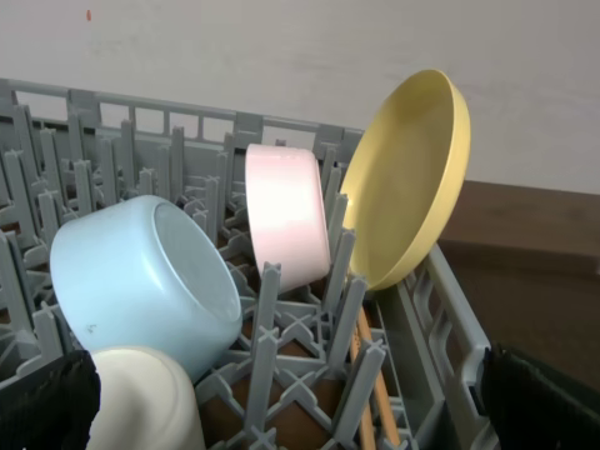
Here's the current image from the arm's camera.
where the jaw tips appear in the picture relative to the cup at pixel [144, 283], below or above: Below.
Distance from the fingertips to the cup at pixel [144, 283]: 11.2 centimeters.
